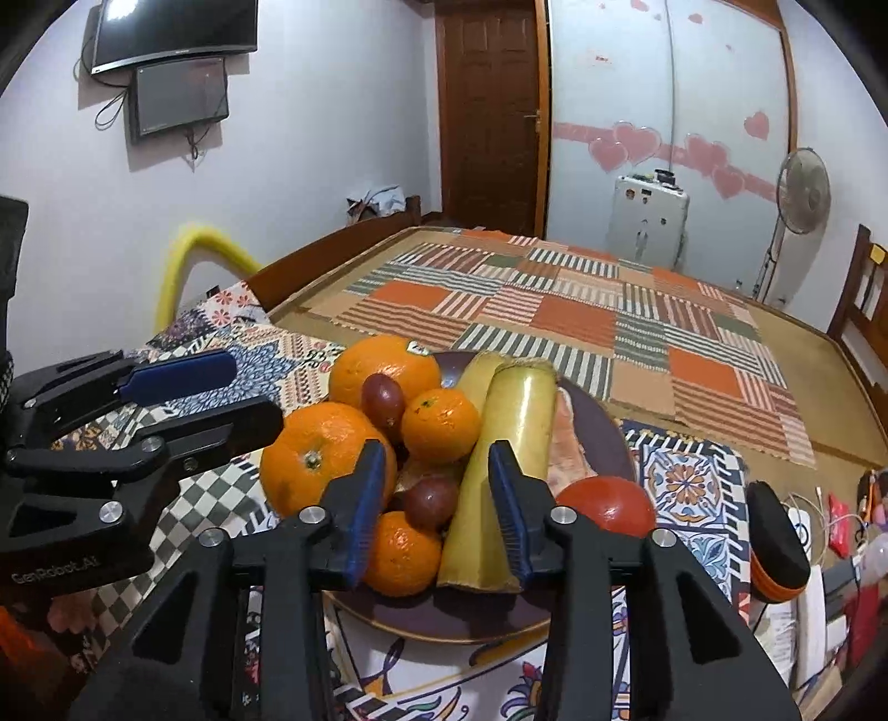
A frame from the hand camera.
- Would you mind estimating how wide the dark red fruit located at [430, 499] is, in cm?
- About 2.2 centimeters.
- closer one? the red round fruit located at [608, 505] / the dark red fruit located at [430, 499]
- The red round fruit.
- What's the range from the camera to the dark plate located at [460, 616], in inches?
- About 4.4 inches.
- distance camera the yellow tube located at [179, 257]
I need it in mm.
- About 971 millimeters.
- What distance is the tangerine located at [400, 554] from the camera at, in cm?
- About 11.6 centimeters.
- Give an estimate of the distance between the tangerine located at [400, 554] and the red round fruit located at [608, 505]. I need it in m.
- About 0.078 meters.
